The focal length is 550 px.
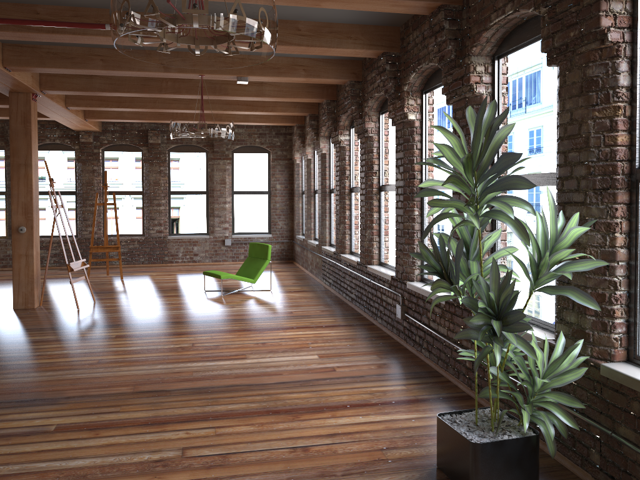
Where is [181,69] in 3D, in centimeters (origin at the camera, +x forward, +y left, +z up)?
(684, 171, 179)

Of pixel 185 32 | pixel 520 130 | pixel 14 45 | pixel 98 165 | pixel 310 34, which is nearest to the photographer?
pixel 185 32

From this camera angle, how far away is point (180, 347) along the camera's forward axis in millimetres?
5855

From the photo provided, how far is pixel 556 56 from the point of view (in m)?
3.34

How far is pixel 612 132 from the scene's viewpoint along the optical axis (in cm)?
298

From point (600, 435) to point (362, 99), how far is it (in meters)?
5.20

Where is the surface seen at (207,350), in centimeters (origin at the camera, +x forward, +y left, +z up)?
(573, 116, -141)

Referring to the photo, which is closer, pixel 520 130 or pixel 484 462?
pixel 484 462

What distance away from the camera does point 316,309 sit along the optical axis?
7.87m

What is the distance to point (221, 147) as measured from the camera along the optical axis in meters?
13.0

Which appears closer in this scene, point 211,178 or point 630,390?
point 630,390

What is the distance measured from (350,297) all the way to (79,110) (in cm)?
624

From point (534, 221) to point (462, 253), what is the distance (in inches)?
45.4

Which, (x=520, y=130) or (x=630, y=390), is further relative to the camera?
(x=520, y=130)

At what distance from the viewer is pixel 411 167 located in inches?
230

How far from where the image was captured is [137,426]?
384cm

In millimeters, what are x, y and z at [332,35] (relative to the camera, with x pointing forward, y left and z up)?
(5724, -132, 1845)

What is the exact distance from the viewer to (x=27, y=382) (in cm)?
476

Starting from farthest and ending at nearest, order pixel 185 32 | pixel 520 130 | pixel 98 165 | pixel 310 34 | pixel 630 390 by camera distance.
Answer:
1. pixel 98 165
2. pixel 310 34
3. pixel 520 130
4. pixel 185 32
5. pixel 630 390

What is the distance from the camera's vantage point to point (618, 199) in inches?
116

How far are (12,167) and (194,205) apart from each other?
5578 mm

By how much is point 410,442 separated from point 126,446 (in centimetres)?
182

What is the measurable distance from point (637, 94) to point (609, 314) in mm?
1186
